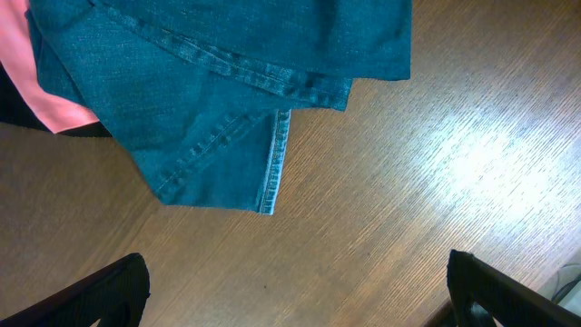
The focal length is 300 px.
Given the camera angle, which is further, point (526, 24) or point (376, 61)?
point (526, 24)

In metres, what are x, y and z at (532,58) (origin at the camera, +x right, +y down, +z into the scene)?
(0.231, -0.098, 0.275)

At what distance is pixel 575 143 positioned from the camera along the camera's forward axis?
0.289 m

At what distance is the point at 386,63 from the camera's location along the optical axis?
24.8 centimetres

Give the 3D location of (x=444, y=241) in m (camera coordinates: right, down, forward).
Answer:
(0.164, 0.082, 0.307)

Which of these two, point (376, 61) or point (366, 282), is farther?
point (366, 282)

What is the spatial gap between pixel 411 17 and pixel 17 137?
38.6 centimetres

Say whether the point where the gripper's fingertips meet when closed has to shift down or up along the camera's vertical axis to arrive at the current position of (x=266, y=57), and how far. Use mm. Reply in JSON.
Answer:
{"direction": "up", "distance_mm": 115}

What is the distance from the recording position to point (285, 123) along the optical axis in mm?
279

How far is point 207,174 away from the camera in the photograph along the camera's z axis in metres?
0.288

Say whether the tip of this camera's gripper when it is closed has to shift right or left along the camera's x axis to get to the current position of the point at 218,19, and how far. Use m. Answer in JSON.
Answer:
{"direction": "left", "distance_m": 0.048}

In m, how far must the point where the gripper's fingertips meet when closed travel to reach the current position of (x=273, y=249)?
0.222

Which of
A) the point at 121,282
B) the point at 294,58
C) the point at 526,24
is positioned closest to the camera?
the point at 121,282

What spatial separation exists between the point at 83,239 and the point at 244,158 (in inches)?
7.62

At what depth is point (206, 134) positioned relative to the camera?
0.271 meters

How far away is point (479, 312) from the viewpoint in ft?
0.264

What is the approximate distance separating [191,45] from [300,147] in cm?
13.5

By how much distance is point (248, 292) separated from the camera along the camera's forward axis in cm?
31.7

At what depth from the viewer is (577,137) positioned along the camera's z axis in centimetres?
28.8

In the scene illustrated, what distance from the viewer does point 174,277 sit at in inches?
12.38

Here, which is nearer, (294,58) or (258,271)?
(294,58)

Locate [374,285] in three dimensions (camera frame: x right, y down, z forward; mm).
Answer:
(93, 133, 316)

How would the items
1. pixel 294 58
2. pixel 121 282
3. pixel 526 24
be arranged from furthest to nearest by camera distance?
pixel 526 24, pixel 294 58, pixel 121 282

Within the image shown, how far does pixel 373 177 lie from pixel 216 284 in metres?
0.201

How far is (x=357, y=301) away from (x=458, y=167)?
17.6cm

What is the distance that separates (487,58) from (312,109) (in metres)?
0.171

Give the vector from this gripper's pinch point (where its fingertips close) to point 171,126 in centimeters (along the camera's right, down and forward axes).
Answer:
(-9.5, -6.4, 14.5)
